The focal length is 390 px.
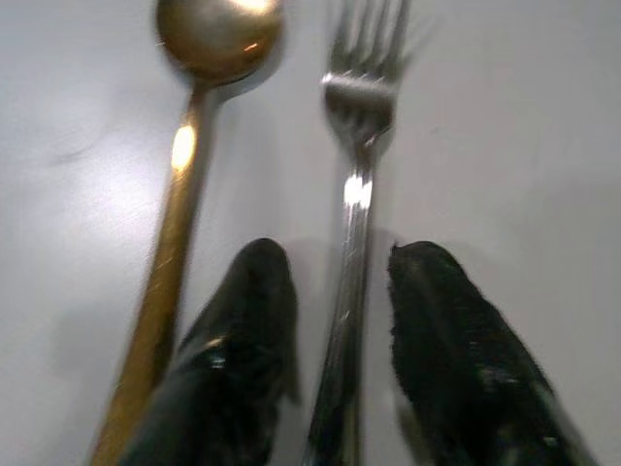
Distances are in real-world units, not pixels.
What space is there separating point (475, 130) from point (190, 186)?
0.286 ft

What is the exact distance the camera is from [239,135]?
10.9 centimetres

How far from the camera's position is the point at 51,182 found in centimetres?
10.9

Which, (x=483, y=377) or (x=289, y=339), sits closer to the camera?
(x=483, y=377)

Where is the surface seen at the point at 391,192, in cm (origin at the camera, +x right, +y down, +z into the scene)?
(2.3, -1.0, 11.2)

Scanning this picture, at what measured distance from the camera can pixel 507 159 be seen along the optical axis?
0.121 m

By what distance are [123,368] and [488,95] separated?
132 millimetres

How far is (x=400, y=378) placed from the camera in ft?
0.287

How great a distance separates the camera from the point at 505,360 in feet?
0.201

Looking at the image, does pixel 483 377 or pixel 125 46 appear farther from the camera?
pixel 125 46

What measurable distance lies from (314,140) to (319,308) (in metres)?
0.050

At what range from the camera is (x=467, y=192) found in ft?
0.376

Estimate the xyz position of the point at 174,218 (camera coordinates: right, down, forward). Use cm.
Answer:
(-3.6, -0.2, 10.4)

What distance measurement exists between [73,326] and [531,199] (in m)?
0.131

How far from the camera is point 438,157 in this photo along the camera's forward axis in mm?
117

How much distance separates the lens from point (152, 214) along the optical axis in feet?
0.358

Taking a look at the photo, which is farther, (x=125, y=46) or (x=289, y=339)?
(x=125, y=46)

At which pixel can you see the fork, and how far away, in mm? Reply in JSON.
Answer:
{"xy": [356, 193], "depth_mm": 114}
